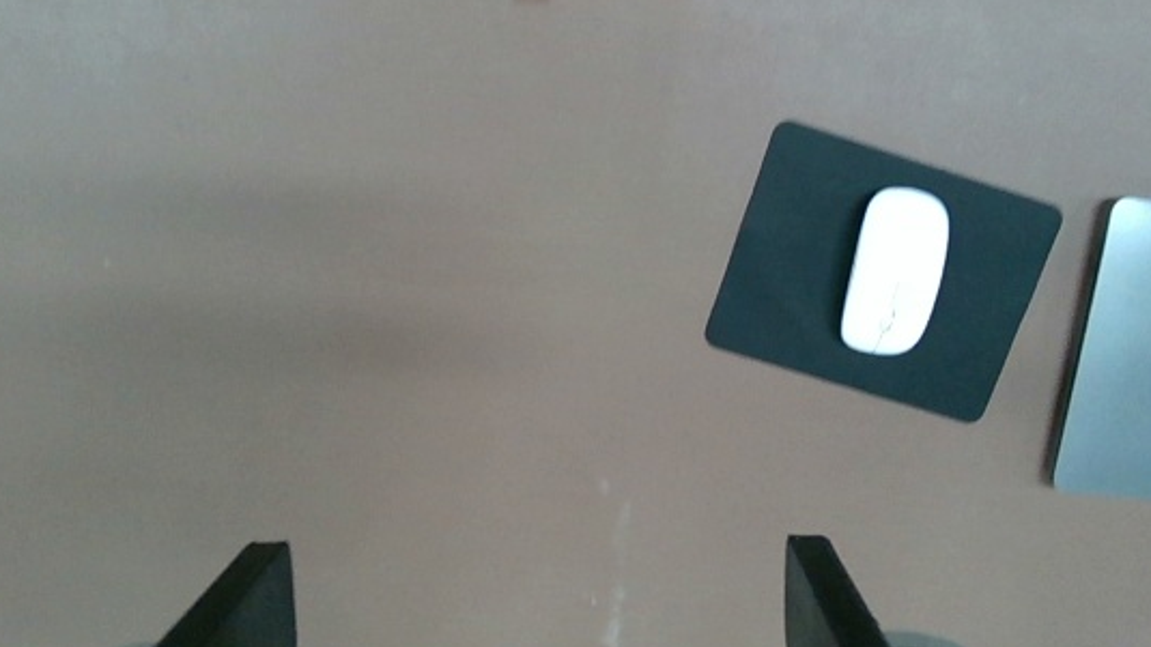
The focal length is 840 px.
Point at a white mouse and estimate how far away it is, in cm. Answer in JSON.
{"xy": [902, 241], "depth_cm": 54.4}
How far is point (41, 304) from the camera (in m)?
0.57
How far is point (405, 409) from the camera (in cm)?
58.5
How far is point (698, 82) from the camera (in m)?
0.55
